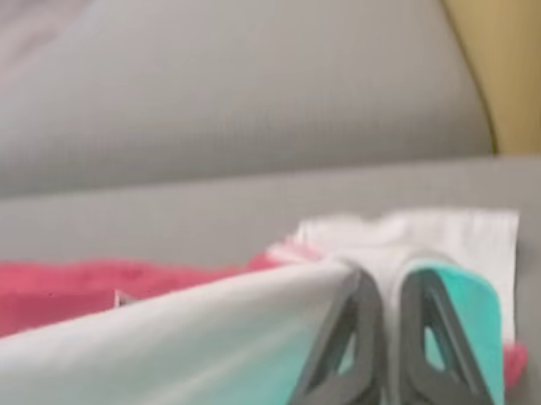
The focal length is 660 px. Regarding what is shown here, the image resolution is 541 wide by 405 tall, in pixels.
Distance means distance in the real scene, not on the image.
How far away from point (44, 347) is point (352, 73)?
0.601 meters

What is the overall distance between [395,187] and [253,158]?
0.761 ft

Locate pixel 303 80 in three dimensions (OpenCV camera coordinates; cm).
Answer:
(3.6, -12.6, 68.7)

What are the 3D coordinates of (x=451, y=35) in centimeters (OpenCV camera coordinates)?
(22.6, -21.1, 80.5)

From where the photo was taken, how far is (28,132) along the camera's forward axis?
711 millimetres

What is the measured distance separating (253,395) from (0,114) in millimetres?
695

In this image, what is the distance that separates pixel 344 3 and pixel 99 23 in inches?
12.77

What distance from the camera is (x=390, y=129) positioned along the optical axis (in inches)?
25.26

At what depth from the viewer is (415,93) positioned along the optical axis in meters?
0.665

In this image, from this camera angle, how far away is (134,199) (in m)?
0.494

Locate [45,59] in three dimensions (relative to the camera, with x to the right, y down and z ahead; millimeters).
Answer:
(-264, -171, 847)

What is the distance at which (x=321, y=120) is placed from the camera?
65.0 centimetres

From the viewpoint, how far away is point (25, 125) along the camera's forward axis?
0.718m

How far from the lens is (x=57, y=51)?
86.2 centimetres

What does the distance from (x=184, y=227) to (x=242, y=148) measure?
227 millimetres

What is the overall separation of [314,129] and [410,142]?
0.314ft

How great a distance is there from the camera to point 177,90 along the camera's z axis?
71.0cm

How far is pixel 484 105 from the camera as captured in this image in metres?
0.695
